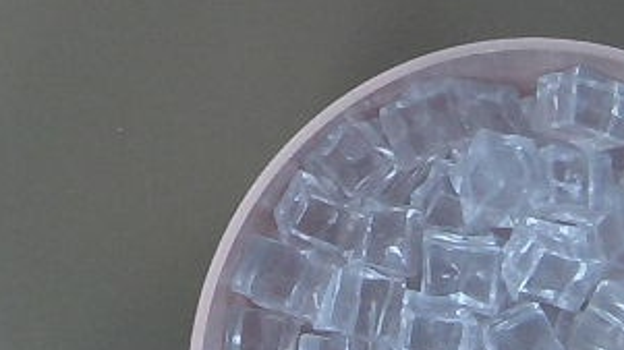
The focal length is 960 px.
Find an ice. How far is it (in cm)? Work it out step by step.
Location: (583, 106)
Edge pixels: (579, 143), (594, 70)
Apparent size = √((594 − 579)² + (143 − 70)²) = 75 px
True size ≈ 2.4 cm
Distance = focal length × true size / apparent size = 960 × 2.4 / 75 = 30.7 cm
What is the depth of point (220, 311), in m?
0.293
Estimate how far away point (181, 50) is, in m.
0.371
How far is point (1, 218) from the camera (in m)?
0.368
